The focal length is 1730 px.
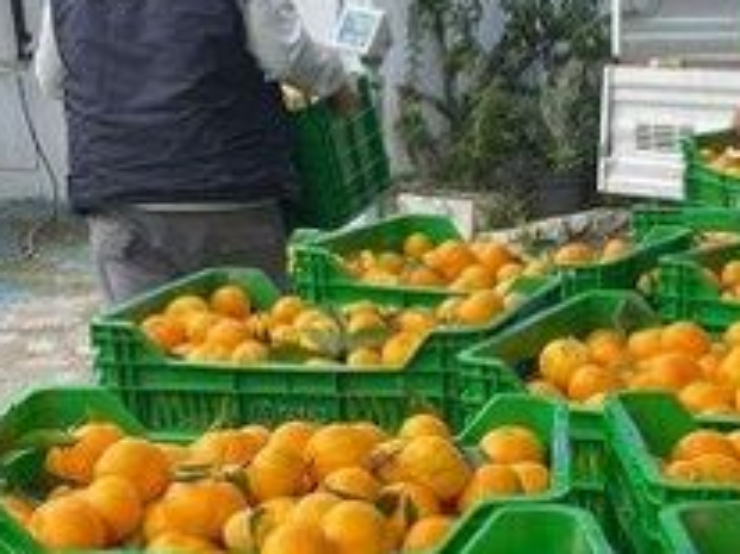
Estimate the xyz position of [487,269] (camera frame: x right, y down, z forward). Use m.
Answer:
(0.29, -0.02, 4.24)

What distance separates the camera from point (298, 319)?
372 centimetres

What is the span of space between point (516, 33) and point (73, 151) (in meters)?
6.67

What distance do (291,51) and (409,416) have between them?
1721mm

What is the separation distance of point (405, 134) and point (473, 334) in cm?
778

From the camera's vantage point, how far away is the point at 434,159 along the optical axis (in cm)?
1117

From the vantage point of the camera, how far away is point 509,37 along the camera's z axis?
11425 mm

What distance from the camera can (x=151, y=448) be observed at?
2.93m

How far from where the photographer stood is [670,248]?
4.37 meters

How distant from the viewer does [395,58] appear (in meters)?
11.2

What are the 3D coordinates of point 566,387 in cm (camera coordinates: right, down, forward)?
(38, 21, 331)

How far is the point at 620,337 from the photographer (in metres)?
3.63

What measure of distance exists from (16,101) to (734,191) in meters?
9.01

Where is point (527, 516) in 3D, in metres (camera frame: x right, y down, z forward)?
(0.22, 0.34, 2.41)

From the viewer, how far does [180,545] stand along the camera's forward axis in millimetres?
2585

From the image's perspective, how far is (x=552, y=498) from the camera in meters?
2.51

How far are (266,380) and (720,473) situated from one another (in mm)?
1035
